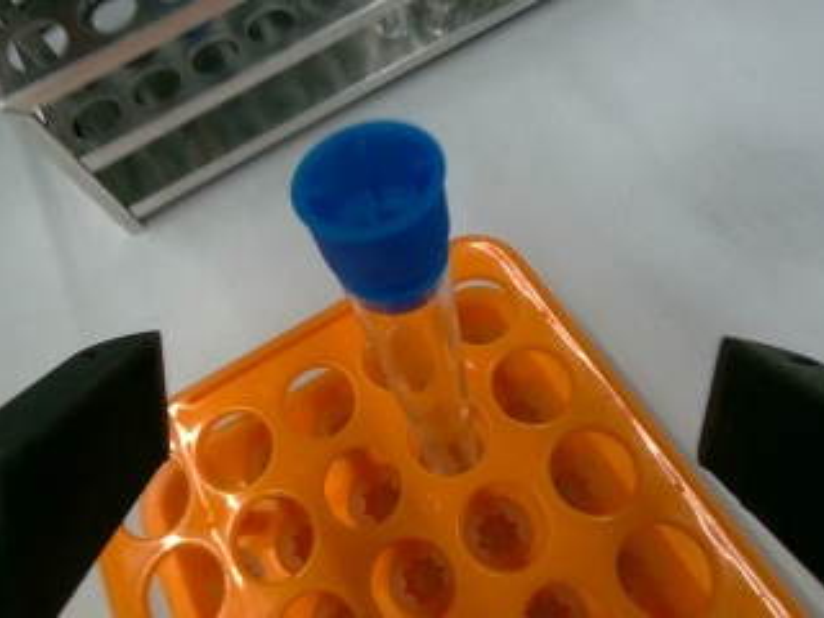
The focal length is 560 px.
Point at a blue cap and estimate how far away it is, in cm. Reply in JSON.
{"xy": [369, 204], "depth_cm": 5.9}
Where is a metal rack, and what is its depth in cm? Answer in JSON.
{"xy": [158, 88], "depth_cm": 19.6}
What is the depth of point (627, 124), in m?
0.21
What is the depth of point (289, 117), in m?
0.22
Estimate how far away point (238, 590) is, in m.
0.12
